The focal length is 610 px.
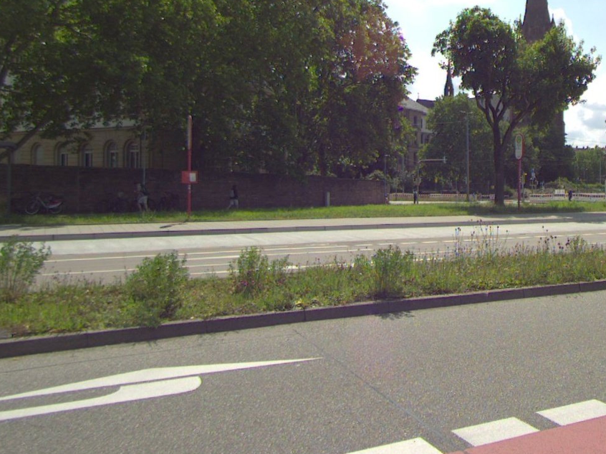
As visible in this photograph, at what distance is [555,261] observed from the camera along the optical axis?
851cm

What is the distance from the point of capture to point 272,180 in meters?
43.7

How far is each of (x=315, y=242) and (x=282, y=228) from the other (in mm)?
4554

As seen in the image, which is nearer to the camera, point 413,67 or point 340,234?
point 340,234

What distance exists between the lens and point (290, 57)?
3462cm

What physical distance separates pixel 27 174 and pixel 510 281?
28048mm

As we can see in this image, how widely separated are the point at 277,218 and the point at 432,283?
1448 cm

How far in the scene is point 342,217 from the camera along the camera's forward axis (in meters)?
22.5

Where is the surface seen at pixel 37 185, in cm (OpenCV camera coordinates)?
(-1239, -196, 3135)

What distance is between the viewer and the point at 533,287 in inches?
302

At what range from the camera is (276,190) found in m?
44.0

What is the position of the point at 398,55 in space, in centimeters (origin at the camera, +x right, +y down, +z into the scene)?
(732, -1268, 4602)

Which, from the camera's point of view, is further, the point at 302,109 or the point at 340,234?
the point at 302,109

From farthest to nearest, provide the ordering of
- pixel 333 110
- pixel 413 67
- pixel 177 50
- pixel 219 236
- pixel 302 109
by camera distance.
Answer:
pixel 302 109 → pixel 413 67 → pixel 333 110 → pixel 177 50 → pixel 219 236

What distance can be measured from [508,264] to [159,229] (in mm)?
12920

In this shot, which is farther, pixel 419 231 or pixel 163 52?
pixel 163 52

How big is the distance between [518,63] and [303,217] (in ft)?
54.2

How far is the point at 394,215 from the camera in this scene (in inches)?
917

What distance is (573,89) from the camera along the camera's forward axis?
1199 inches

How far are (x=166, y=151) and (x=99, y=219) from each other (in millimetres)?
32024

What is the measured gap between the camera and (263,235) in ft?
59.5

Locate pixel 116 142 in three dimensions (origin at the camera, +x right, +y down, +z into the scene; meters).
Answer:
(-14.89, -6.70, 52.58)

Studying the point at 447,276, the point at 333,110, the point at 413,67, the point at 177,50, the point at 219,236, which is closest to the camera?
the point at 447,276
